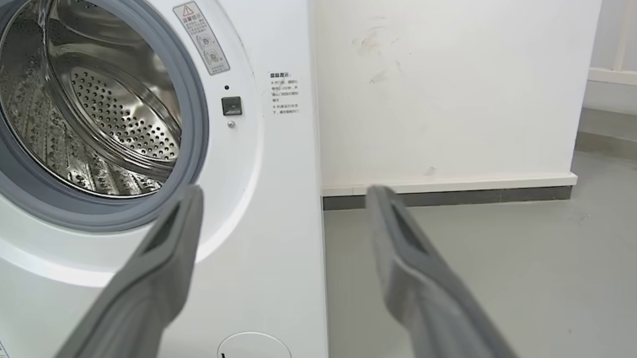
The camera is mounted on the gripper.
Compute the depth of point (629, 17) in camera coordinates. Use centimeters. about 134.1 cm
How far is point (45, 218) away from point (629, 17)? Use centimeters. about 164.6 cm
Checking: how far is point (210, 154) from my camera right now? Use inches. about 20.1 in
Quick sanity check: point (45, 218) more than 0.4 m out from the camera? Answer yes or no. yes
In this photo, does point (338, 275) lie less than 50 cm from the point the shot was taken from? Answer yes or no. no
